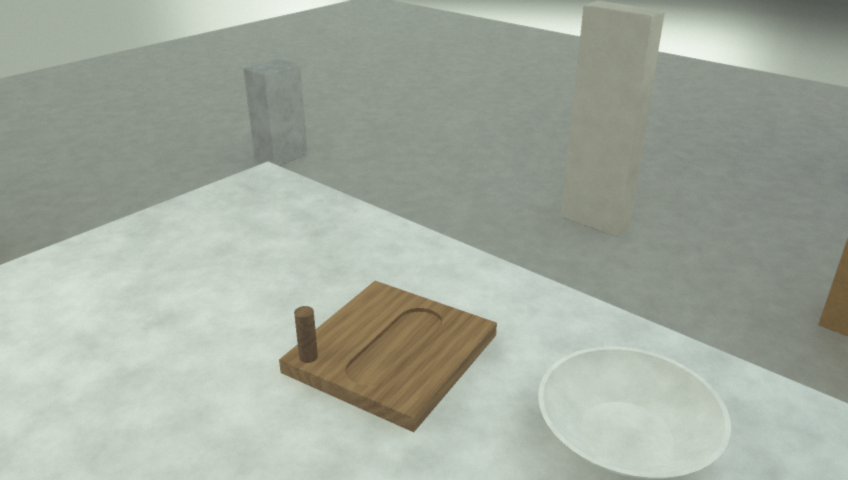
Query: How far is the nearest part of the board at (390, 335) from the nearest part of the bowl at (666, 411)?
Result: Roughly 96 mm
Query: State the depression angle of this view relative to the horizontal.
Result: Roughly 30 degrees
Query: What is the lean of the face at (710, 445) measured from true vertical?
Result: Roughly 42 degrees
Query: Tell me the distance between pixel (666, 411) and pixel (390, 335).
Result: Roughly 302 mm
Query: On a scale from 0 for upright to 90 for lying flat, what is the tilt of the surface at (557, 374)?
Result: Roughly 39 degrees
